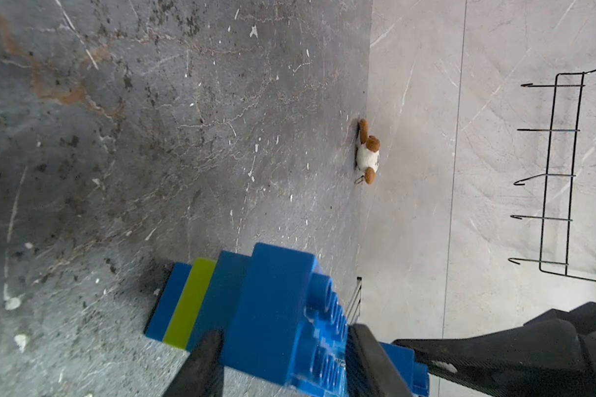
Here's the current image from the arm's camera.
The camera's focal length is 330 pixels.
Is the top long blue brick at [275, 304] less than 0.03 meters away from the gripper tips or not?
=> yes
